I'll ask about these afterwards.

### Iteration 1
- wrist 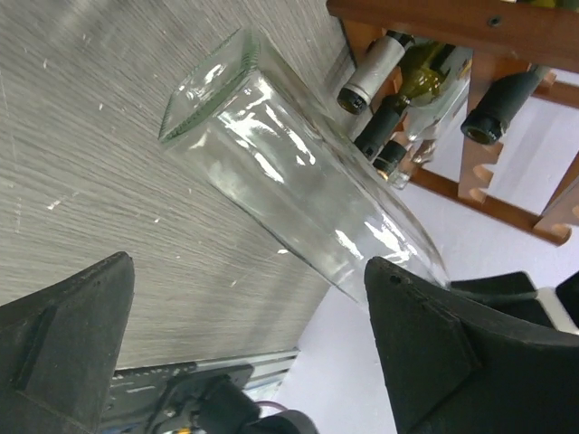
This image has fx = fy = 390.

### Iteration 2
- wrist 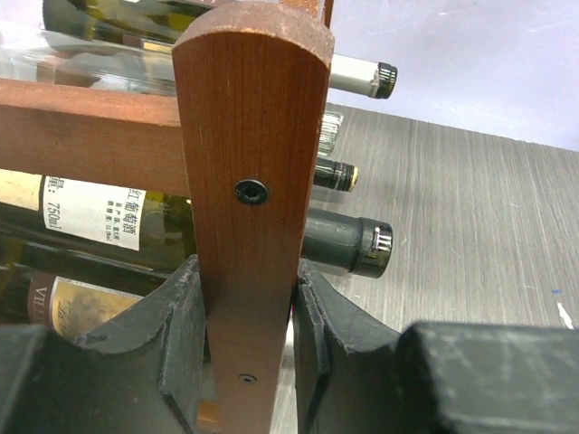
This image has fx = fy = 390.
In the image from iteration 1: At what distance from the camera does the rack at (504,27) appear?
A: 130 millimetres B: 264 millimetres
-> B
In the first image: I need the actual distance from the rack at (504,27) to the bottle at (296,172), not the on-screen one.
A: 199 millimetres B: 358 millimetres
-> A
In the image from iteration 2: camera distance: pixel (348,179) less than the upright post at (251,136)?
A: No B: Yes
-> A
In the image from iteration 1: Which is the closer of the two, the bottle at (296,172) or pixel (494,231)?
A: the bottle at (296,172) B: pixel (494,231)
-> A
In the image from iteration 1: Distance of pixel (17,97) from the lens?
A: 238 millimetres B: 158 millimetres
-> B
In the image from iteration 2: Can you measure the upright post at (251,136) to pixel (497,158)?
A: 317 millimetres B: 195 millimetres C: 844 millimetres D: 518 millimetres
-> D
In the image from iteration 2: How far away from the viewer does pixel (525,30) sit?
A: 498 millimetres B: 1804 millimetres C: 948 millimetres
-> A
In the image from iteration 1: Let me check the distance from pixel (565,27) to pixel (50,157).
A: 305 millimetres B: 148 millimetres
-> A
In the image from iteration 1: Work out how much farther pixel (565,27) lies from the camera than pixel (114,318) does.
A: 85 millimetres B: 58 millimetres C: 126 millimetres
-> C
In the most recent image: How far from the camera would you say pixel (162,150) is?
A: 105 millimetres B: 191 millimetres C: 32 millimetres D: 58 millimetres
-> A
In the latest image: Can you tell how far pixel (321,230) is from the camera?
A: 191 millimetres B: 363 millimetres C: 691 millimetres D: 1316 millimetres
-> A
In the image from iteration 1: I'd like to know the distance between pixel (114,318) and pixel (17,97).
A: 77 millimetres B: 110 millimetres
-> B
